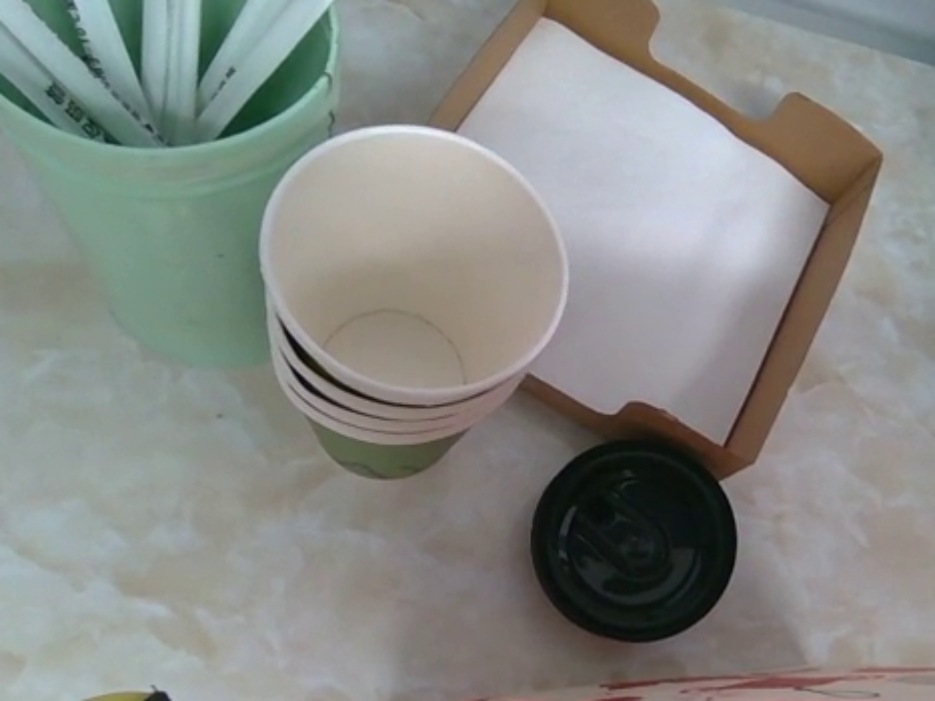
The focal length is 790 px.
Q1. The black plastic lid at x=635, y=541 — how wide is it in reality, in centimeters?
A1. ~8.9cm

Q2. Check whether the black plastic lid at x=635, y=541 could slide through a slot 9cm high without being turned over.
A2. Yes

